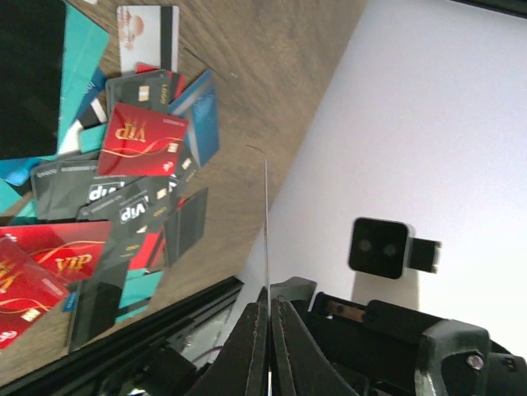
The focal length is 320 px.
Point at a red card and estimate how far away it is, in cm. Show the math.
Location: (143, 139)
Endpoints: (134, 175), (151, 110)
Span in the image = √((151 − 134)² + (175 − 110)²) = 67 px
Physical span ≈ 5.5 cm
Depth = focal length × physical span ÷ span in the image = 320 × 5.5 ÷ 67 = 26.3 cm
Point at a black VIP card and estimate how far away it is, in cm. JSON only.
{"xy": [145, 90], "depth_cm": 23.6}
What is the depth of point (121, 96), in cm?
22.0
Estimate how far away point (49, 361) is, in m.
0.286
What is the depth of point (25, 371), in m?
0.266
